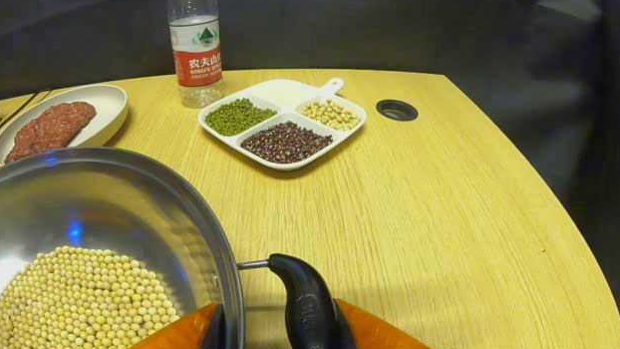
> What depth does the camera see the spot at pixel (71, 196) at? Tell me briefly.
Approximately 19.0 cm.
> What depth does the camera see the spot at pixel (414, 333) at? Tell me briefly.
Approximately 17.2 cm.
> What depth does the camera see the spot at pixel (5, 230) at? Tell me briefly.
Approximately 16.4 cm.
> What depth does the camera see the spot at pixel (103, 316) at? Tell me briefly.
Approximately 15.5 cm.
